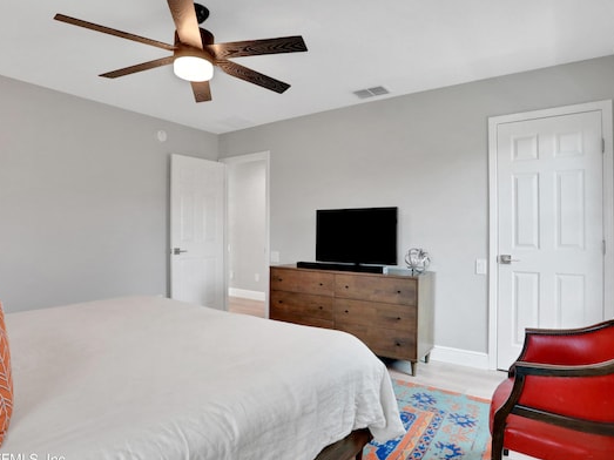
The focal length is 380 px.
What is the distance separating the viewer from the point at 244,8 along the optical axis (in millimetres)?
2318

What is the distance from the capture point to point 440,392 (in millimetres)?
2889

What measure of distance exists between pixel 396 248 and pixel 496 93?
1.64 m

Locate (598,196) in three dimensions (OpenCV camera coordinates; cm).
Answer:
(222, -25, 286)

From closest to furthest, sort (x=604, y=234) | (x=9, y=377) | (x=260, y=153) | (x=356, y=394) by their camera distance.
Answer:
(x=9, y=377)
(x=356, y=394)
(x=604, y=234)
(x=260, y=153)

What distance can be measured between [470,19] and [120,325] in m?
2.81

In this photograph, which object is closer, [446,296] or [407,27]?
[407,27]

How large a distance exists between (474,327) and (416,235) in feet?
3.25

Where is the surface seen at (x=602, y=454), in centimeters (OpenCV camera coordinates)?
(110, 84, 139)

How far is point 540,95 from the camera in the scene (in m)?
3.13

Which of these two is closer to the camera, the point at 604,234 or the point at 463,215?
the point at 604,234

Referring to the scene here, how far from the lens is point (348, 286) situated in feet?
11.7

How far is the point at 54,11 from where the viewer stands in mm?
2362

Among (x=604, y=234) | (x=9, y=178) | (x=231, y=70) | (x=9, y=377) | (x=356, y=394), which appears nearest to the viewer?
(x=9, y=377)

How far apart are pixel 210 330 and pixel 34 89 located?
315cm

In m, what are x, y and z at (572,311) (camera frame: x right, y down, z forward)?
(2.10, 0.65, 2.97)

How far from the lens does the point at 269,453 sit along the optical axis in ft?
4.12

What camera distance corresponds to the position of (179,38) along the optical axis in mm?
2052

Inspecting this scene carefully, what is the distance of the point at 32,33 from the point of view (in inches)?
104

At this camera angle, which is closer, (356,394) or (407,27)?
(356,394)

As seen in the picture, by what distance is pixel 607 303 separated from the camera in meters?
2.84

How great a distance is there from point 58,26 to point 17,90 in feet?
4.37

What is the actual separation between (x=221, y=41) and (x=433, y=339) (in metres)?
3.13
